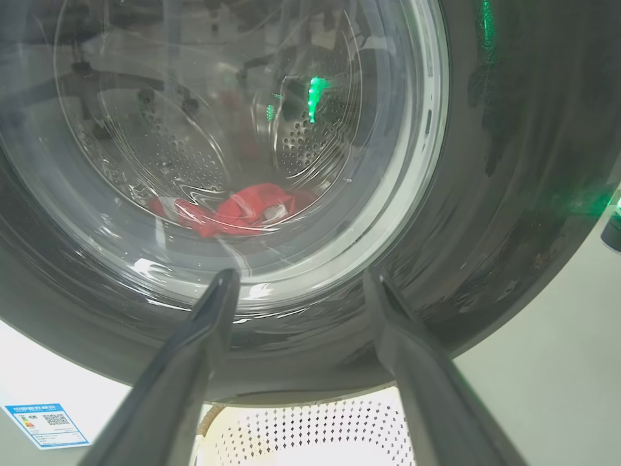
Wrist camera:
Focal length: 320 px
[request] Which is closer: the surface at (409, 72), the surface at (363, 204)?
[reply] the surface at (409, 72)
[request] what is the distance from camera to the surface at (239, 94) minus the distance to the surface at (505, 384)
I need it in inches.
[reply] roughly -11.0 inches
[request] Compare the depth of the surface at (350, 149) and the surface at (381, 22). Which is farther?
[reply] the surface at (350, 149)
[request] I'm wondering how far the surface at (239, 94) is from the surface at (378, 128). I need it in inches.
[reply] roughly 5.3 inches
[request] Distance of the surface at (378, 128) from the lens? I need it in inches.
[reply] roughly 11.4 inches
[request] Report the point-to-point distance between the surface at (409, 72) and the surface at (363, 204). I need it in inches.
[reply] roughly 4.8 inches
